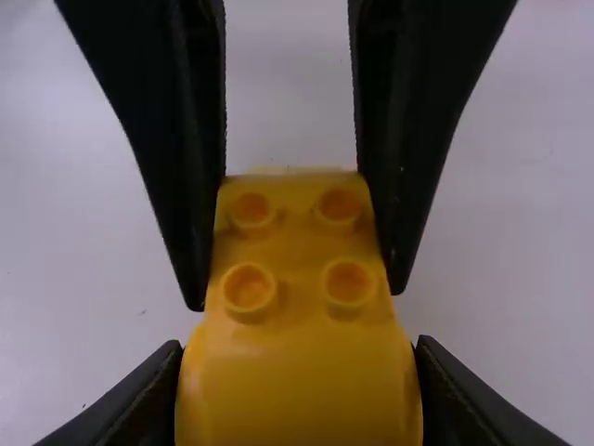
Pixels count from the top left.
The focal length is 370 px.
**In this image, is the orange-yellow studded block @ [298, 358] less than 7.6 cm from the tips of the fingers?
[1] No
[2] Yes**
2

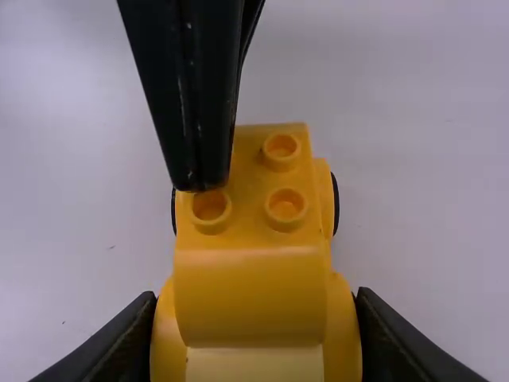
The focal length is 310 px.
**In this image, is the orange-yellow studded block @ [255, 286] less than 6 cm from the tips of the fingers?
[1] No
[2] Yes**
2

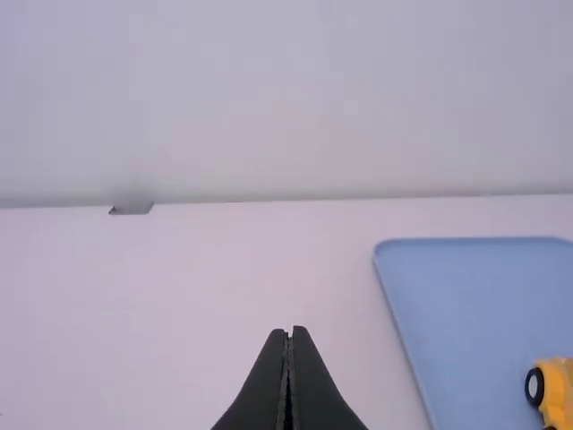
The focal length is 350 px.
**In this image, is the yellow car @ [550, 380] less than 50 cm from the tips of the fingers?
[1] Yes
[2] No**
1

